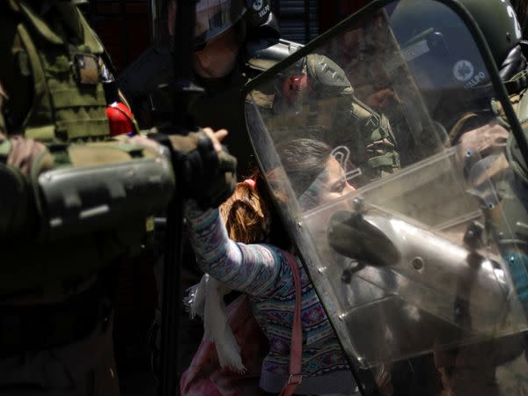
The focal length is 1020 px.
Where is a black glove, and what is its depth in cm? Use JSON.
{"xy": [201, 168], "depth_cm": 239.9}
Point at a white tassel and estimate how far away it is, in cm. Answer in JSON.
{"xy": [216, 321], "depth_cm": 294.1}
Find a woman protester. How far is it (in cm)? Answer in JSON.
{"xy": [273, 308], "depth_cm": 290.8}
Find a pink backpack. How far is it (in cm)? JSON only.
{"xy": [234, 388], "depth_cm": 303.1}
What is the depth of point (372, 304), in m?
2.649
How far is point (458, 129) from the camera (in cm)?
236.0
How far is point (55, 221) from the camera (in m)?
2.152
